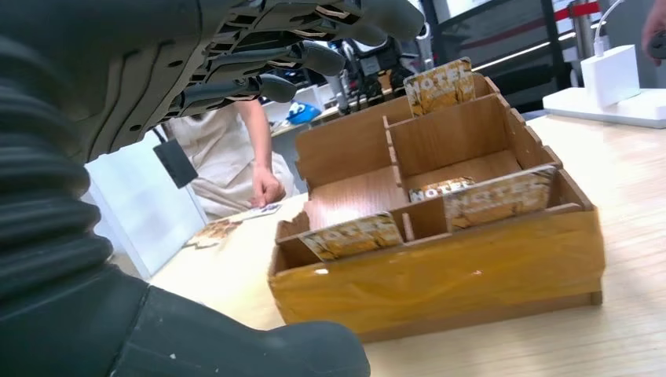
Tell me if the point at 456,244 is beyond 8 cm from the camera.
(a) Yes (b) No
a
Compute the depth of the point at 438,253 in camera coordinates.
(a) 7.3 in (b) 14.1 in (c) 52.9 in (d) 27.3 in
a
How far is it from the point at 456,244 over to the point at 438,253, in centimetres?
1.1 cm.
